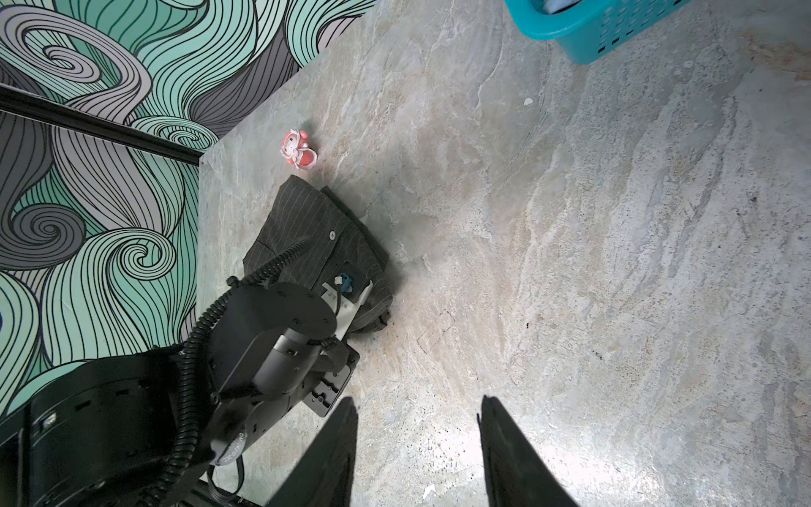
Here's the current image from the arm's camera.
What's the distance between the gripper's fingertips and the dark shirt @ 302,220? 35.4 cm, roughly.
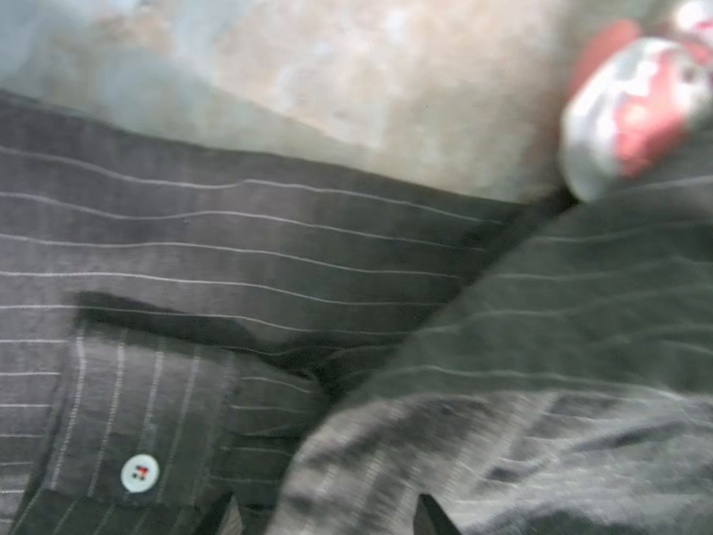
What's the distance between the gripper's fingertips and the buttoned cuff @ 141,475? 8.1 cm, roughly.
